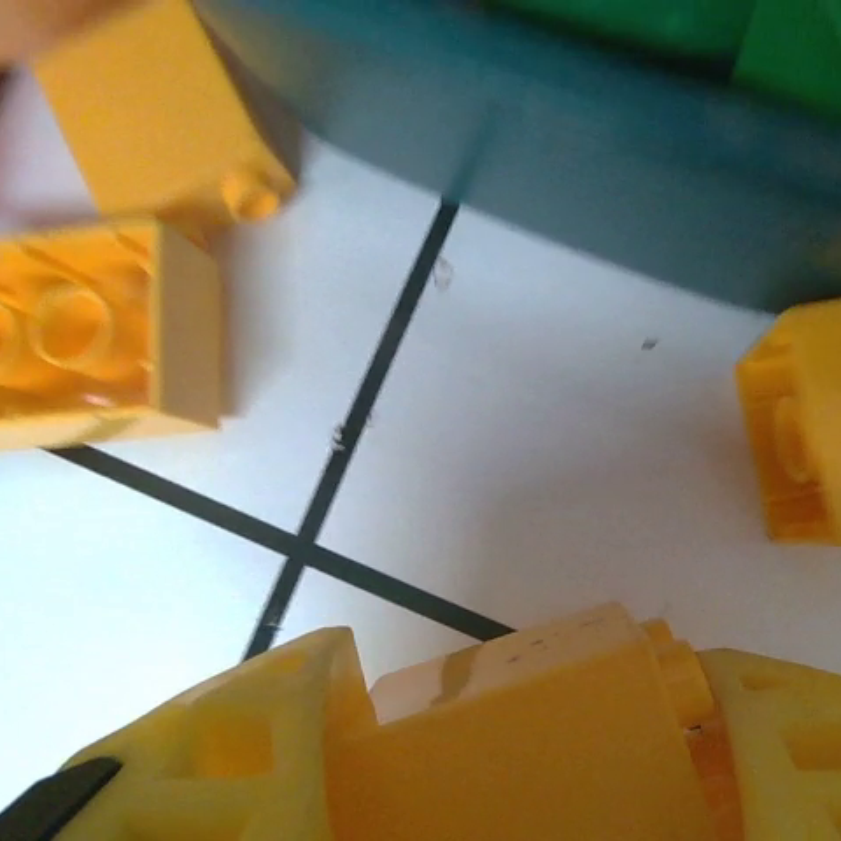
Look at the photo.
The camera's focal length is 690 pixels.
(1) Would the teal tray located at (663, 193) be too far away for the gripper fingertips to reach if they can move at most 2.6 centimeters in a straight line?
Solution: yes
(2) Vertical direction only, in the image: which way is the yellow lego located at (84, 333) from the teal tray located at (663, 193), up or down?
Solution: down
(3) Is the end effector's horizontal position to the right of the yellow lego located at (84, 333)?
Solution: yes
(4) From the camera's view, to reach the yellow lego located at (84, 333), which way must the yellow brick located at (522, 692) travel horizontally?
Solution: left
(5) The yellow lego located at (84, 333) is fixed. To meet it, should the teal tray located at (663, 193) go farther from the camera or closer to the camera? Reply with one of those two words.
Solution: farther
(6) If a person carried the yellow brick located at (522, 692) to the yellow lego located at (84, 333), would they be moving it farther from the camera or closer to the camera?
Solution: farther
